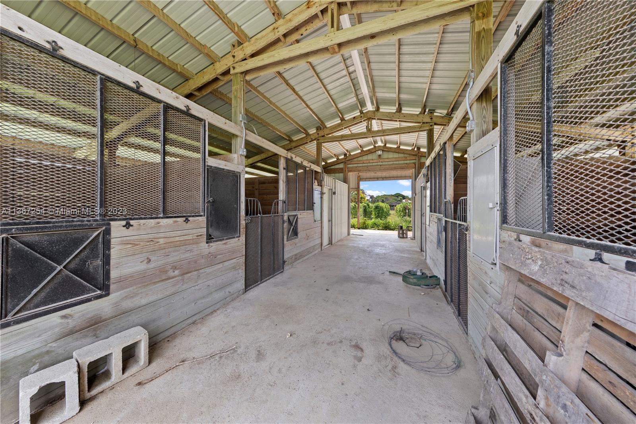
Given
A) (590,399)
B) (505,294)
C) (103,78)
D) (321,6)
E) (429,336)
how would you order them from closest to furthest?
(590,399), (505,294), (103,78), (429,336), (321,6)

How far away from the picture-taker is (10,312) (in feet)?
4.39

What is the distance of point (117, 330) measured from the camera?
6.04 feet

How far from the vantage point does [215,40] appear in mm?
3002

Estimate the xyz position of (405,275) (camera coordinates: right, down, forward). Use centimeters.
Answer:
(164, 118, 393)

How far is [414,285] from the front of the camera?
3.74 metres

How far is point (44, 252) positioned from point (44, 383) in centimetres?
83

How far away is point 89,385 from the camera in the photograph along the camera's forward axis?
1.61m

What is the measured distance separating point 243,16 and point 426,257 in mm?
6129

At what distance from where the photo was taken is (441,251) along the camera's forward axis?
3809 millimetres

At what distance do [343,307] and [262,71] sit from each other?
382 cm

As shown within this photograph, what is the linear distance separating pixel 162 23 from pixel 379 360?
443 cm

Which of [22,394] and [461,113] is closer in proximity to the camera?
[22,394]

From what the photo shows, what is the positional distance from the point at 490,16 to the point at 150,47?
13.5 ft

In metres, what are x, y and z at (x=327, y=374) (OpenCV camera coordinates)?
(0.08, 1.36, 1.76)

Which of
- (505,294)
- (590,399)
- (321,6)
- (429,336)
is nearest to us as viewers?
(590,399)

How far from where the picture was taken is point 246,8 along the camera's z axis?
267 cm

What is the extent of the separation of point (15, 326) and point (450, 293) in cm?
429

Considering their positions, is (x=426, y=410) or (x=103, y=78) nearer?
(x=426, y=410)

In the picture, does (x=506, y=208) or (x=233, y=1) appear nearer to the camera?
(x=506, y=208)

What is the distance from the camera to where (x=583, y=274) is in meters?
0.83

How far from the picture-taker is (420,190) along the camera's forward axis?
6.96 meters

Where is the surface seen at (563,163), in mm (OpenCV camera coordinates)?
(1207, -239, 1032)
